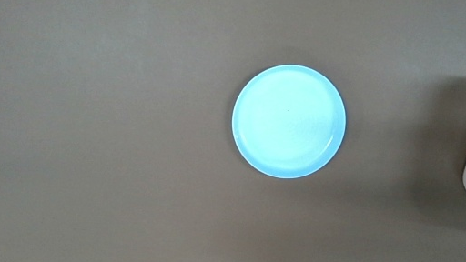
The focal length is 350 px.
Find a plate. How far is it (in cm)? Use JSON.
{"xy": [288, 122], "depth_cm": 58.8}
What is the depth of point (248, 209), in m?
0.628
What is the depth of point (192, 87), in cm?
57.9
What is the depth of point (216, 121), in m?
0.592
